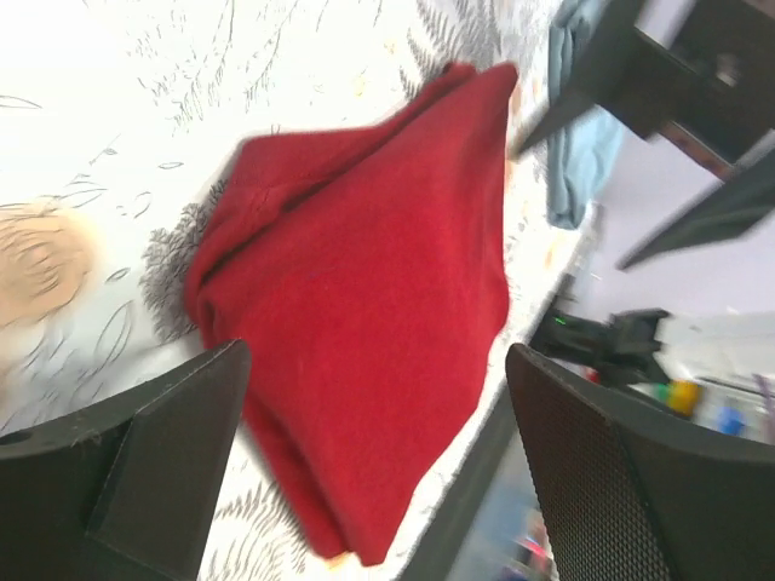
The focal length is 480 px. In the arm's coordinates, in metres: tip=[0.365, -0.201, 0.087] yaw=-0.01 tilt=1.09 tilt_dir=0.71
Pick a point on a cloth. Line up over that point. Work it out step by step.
Cloth: at (348, 257)
Spot straight below the gripper: (276, 326)
Error right in the image ≈ 0.038 m
Error up in the image ≈ 0.020 m
Image right, in the arm's axes = (cos(yaw), sin(yaw)) = (cos(-0.01), sin(-0.01)) = (1.000, -0.010)
Image up, in the arm's axes = (-sin(yaw), cos(yaw)) = (0.010, 1.000)
Move = error right · image right + error up · image up = 0.038 · (1.000, -0.010) + 0.020 · (0.010, 1.000) = (0.038, 0.020) m
New position = tip + move = (0.365, -0.201) + (0.038, 0.020) = (0.403, -0.181) m
Distance to move = √(0.038² + 0.020²) = 0.043 m
Already lined up (within 0.02 m)? 0.043 ≥ 0.02, so no
